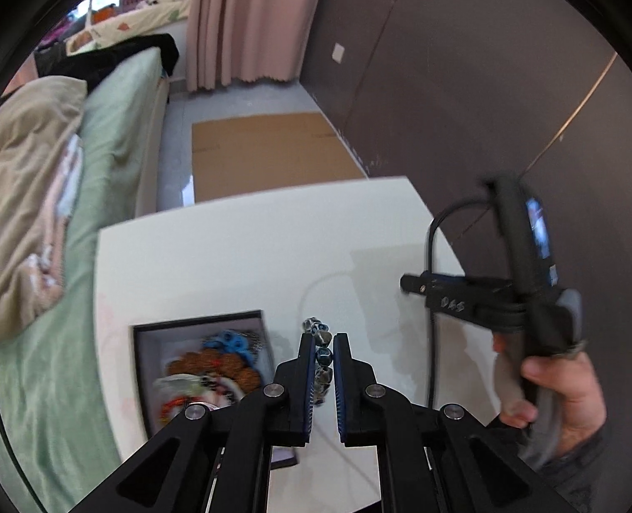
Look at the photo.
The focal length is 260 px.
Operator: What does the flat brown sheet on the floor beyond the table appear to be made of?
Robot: The flat brown sheet appears to be made of cardboard.
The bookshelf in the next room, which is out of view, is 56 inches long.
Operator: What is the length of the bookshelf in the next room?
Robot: The bookshelf in the next room is 56 inches long.
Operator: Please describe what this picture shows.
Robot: The picture shows a black gripper at a beaded bracelet above a white table that holds an open box of colourful jewellery, with a hand holding another black device on the right and a bed on the left.
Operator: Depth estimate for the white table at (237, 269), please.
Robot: 24.9 centimetres
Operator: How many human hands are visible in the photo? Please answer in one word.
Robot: One
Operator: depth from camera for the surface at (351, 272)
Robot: 27.2 centimetres
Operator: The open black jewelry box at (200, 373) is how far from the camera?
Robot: 16.8 centimetres
